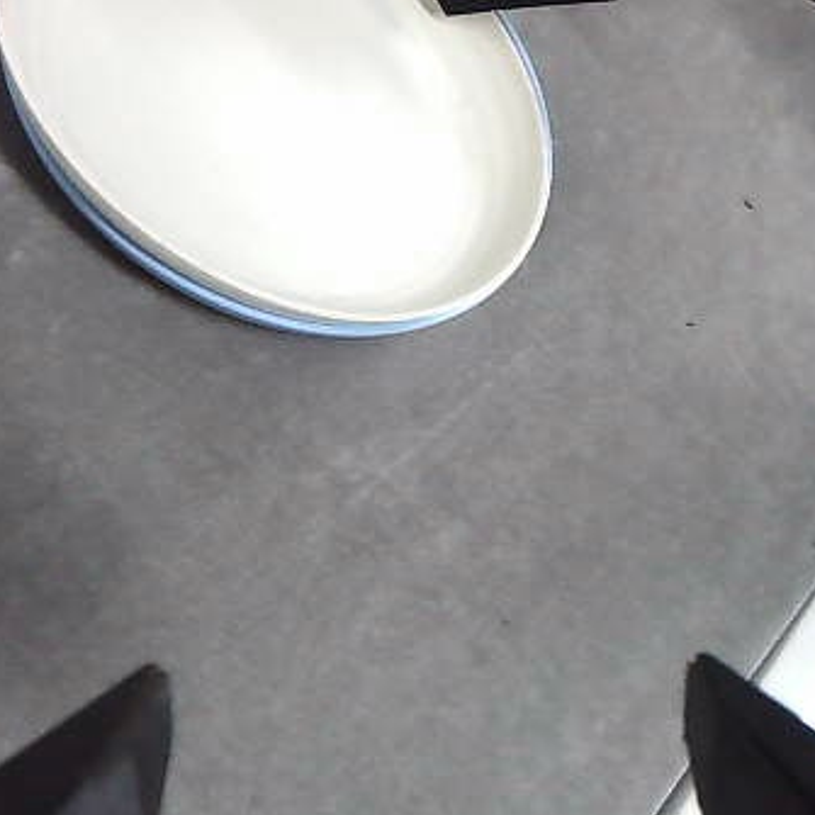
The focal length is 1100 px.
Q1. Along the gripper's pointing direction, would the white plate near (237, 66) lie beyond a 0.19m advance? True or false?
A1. True

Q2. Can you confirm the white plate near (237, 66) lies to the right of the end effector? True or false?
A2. False

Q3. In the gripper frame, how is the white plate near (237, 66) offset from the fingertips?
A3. 0.071m left / 0.053m up / 0.315m forward

